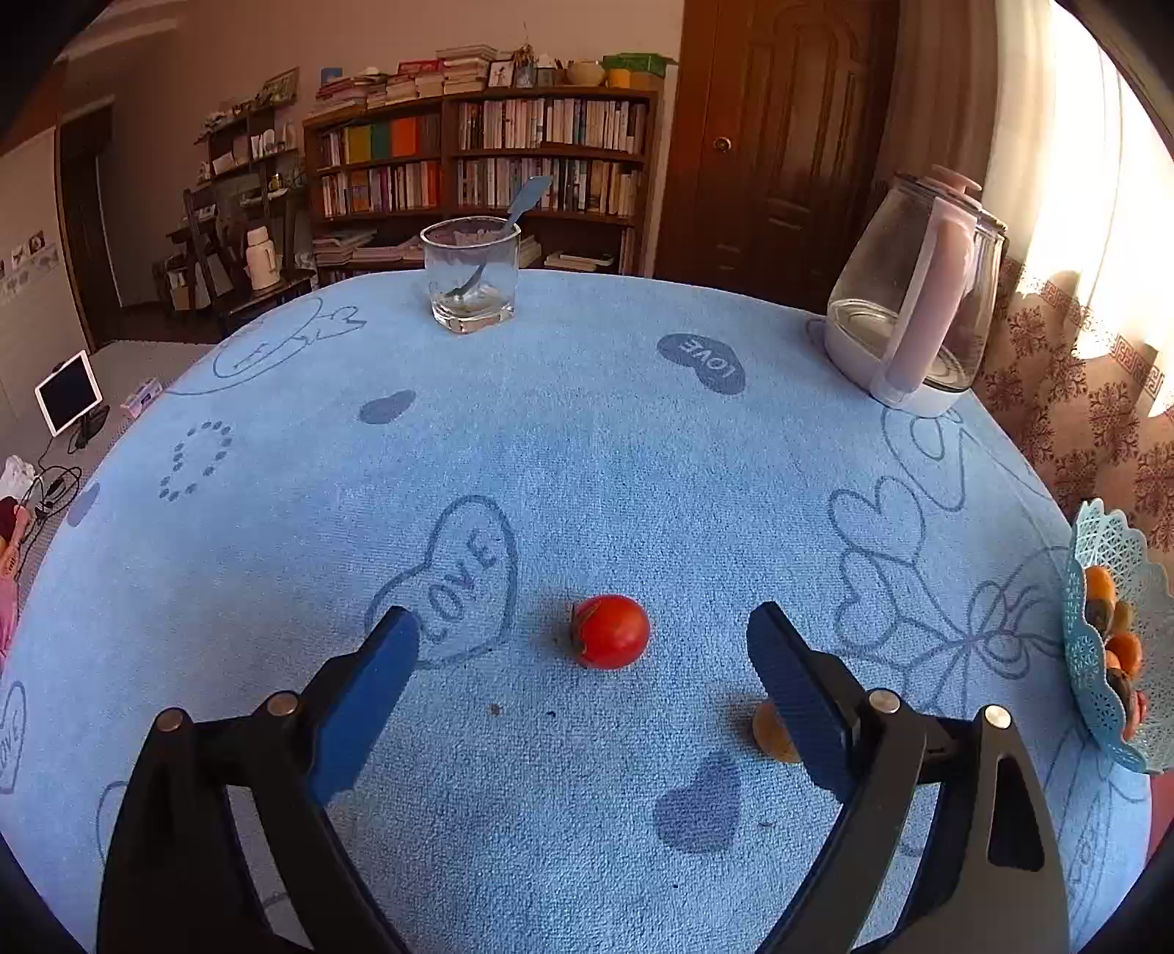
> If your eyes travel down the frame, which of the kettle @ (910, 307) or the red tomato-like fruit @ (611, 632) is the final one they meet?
The red tomato-like fruit.
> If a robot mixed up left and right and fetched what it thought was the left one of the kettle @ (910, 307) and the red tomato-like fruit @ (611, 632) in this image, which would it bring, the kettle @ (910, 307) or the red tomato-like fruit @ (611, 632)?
The kettle.
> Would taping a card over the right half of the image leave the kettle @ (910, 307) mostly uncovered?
No.
